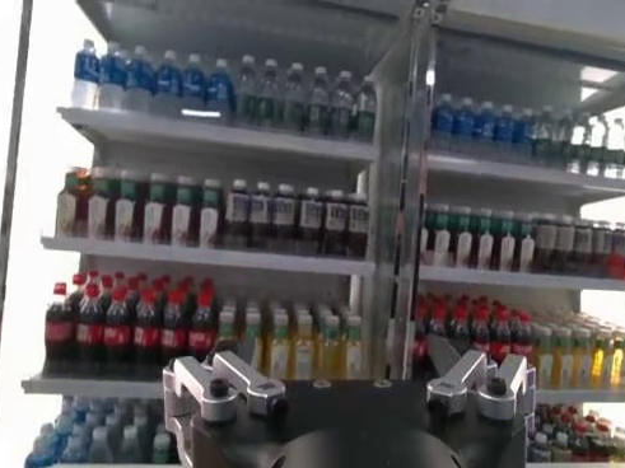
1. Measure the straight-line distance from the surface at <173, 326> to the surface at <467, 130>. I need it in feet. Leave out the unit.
3.5
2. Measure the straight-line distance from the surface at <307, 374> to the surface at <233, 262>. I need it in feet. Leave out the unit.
1.2
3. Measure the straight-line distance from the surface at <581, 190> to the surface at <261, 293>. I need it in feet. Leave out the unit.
3.9
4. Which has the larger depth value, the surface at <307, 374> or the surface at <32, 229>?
surface at <32, 229>
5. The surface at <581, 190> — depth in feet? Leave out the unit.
4.8
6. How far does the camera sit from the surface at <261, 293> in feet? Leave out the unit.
4.7
